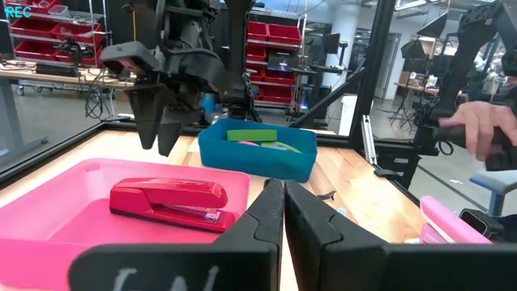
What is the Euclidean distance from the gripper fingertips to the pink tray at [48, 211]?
approx 354 millimeters
